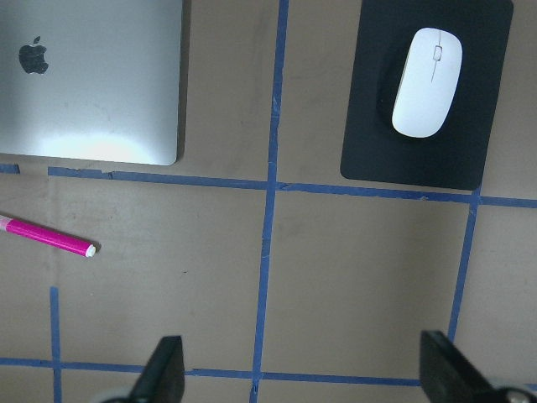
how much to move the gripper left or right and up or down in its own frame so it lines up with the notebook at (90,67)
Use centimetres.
To center the notebook at (90,67) on the tool axis, the gripper moves 20.3 centimetres to the left and 17.0 centimetres up.

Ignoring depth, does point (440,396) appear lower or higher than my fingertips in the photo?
In the photo, point (440,396) appears lower than the fingertips.

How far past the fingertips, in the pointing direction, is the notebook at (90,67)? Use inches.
About 10.7 inches, forward only.

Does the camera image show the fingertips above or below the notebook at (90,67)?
The fingertips appear below the notebook at (90,67) in the camera image.

